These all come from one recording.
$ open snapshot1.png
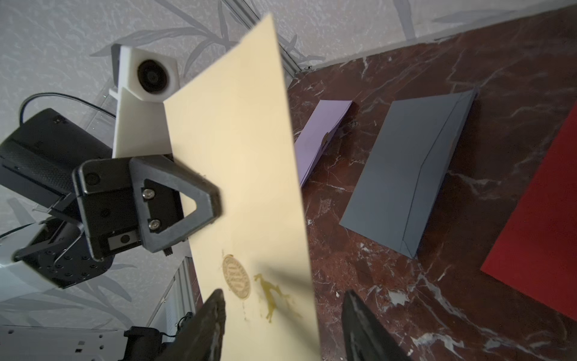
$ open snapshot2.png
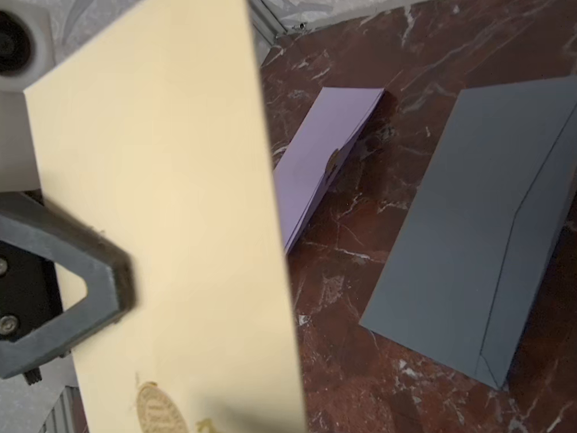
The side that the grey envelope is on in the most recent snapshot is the right.
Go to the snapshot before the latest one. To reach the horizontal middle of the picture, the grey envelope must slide left.
